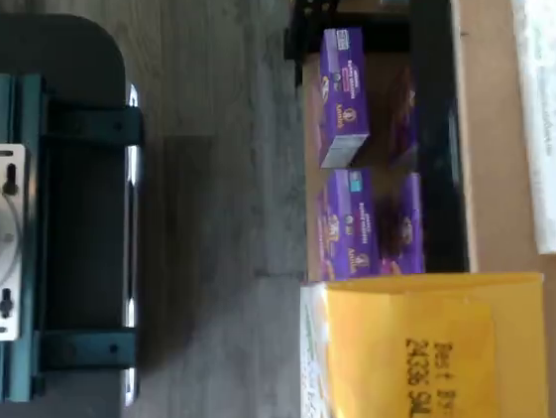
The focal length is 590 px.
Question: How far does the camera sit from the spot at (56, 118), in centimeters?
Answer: 64.3

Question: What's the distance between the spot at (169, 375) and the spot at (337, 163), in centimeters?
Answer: 42.7

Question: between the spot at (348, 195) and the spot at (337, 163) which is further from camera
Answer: spot at (337, 163)

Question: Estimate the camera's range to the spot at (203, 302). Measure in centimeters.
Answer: 97.1

